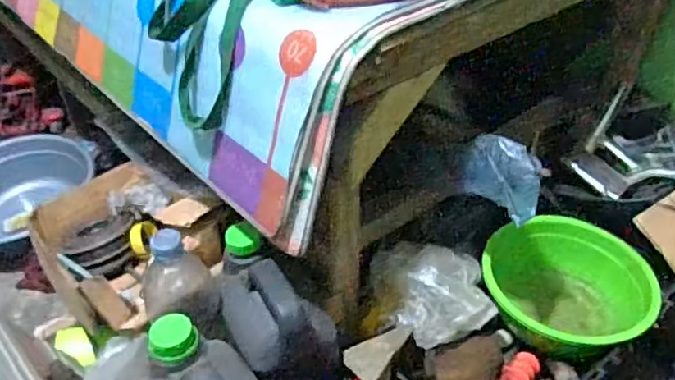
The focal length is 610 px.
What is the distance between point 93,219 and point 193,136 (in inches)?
12.17

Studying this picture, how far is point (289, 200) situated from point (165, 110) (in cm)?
25.7

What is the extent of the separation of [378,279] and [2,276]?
72.0 centimetres

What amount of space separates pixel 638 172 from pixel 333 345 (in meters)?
0.533

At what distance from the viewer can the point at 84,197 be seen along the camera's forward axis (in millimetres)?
920

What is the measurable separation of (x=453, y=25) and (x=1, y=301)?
0.907 metres

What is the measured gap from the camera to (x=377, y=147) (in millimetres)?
647

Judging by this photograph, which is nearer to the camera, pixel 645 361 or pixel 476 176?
pixel 476 176

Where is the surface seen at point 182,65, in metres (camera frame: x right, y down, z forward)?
(-0.184, -0.148, 0.707)

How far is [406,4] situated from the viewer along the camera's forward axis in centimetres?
59.9

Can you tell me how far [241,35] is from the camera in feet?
2.073

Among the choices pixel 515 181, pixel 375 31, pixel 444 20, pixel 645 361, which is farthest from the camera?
pixel 645 361

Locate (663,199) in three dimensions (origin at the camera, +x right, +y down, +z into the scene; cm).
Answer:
(45.7, 1.3, 85.5)

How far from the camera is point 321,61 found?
22.13 inches

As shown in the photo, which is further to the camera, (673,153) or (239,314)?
(673,153)

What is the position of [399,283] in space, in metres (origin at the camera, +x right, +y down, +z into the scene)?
(0.082, 0.123, 0.806)

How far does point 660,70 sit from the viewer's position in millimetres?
1032

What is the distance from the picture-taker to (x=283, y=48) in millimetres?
591

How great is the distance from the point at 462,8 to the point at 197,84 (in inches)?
12.03

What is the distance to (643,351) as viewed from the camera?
2.992 ft

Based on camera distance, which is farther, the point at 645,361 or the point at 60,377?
the point at 645,361

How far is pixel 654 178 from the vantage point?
89.2 centimetres

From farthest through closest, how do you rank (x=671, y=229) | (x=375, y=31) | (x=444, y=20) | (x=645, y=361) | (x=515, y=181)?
(x=645, y=361), (x=671, y=229), (x=515, y=181), (x=444, y=20), (x=375, y=31)
